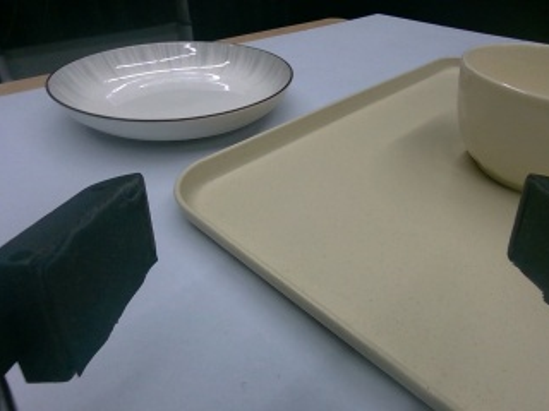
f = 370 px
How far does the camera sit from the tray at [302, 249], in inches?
The depth is 7.0 in.
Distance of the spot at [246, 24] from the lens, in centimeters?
Somewhere near 240.6 cm.
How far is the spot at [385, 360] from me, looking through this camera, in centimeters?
About 12.1 cm from the camera.
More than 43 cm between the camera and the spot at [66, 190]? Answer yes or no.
no
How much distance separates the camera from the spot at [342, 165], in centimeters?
Close to 24.1 cm.
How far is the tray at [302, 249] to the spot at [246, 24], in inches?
It comes to 99.6 in.
